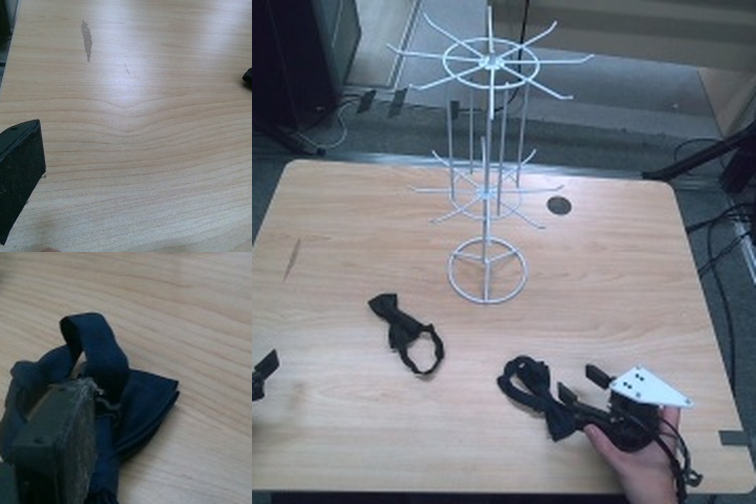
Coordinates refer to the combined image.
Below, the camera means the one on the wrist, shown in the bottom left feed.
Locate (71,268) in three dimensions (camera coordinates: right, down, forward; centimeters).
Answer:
(-3.6, -7.6, 26.7)

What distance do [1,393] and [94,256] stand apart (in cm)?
12.9

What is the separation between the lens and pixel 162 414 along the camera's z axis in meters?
0.16

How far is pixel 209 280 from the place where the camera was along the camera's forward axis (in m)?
0.23

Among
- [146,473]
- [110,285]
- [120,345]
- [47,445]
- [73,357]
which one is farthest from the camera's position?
[110,285]

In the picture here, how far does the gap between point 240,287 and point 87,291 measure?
9.5cm

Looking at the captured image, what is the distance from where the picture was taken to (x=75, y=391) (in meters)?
0.09

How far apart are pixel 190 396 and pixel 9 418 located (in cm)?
7.8

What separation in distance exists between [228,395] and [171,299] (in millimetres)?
79

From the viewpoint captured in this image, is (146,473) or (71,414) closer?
(71,414)

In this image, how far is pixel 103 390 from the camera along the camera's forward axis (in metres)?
0.15

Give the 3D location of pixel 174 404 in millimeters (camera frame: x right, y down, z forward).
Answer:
(22, 12, 168)

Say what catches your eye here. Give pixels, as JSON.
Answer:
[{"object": "dark blue bow tie", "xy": [134, 395]}]

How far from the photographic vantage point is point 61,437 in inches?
2.88

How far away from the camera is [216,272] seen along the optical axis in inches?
9.12

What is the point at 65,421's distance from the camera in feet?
0.26

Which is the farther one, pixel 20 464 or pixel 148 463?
pixel 148 463

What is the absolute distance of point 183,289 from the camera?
0.739ft
